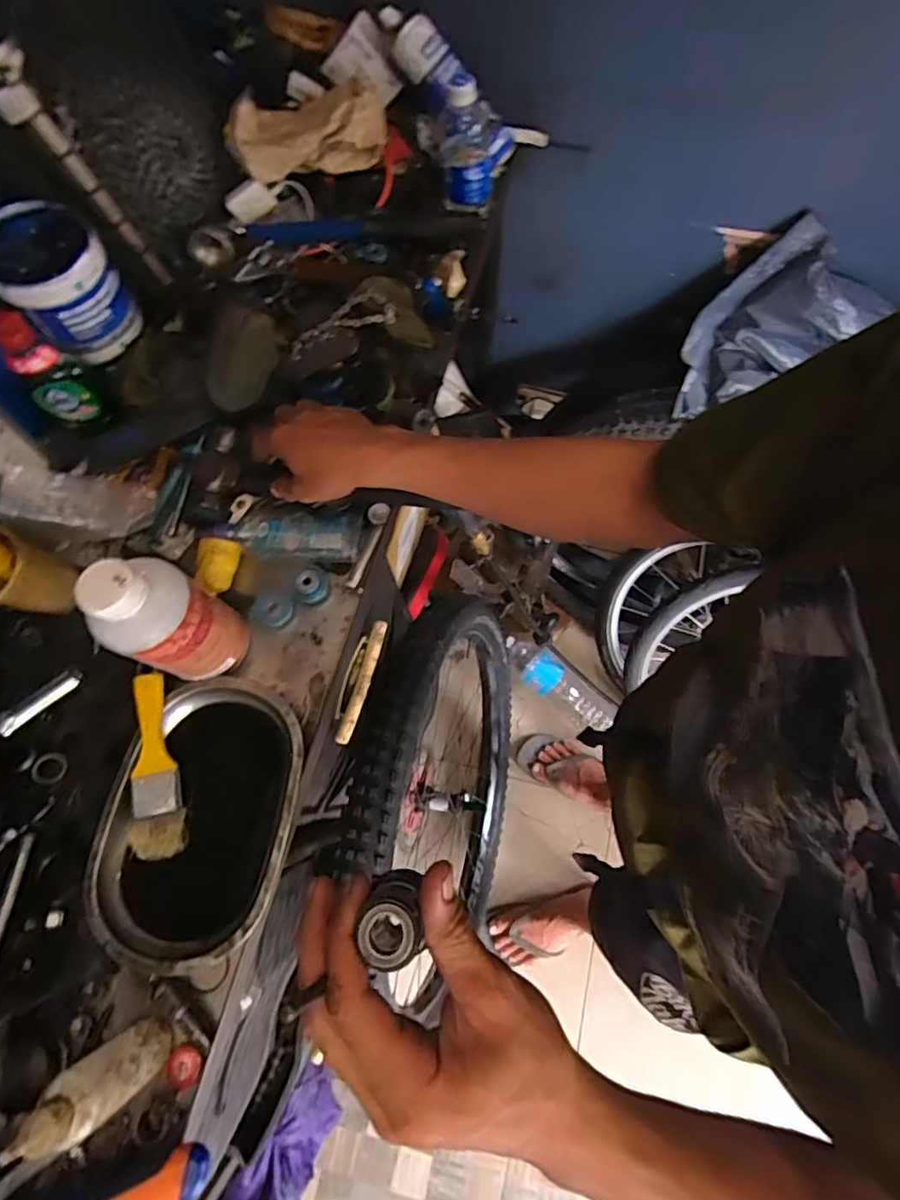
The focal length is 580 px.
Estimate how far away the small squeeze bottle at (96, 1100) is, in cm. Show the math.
Endpoints: (0, 1166), (171, 1027)
Physical size ≈ 14.9 cm
Size in pixels = √((171 - 0)² + (1166 - 1027)²) = 220 px
Distance = focal length × physical size / size in pixels = 580 × 14.9 / 220 = 39.3 cm
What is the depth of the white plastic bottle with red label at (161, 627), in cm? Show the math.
Endpoints: (74, 585), (247, 653)
Physical size ≈ 15.1 cm
Size in pixels = √((247 - 74)² + (653 - 585)²) = 186 px
Distance = focal length × physical size / size in pixels = 580 × 15.1 / 186 = 47.1 cm
